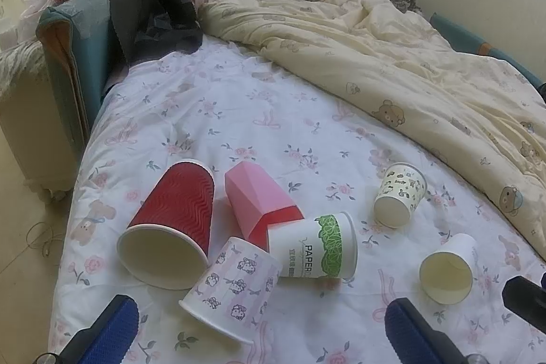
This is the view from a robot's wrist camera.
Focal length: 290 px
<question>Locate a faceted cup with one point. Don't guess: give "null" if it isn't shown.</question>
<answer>(259,205)</answer>
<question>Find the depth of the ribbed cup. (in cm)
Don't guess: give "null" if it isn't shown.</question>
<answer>23.0 cm.</answer>
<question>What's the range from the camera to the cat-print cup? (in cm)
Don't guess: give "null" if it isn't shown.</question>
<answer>21.4 cm.</answer>
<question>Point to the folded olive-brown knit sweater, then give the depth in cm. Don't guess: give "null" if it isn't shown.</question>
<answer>null</answer>
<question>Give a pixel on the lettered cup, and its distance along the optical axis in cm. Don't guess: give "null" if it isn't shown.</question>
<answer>(316,248), 26.8 cm</answer>
